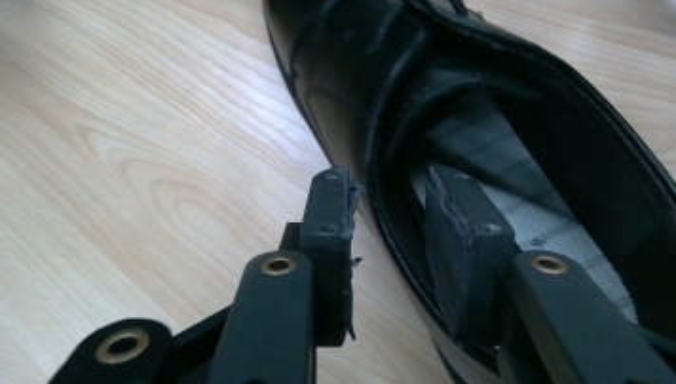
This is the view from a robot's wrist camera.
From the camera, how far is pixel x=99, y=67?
Around 292 millimetres
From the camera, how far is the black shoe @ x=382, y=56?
Around 106 millimetres
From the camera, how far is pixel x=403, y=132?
Around 98 millimetres
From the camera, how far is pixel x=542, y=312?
Around 60 millimetres
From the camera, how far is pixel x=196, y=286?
Around 217 millimetres
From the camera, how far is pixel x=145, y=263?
Around 229 millimetres
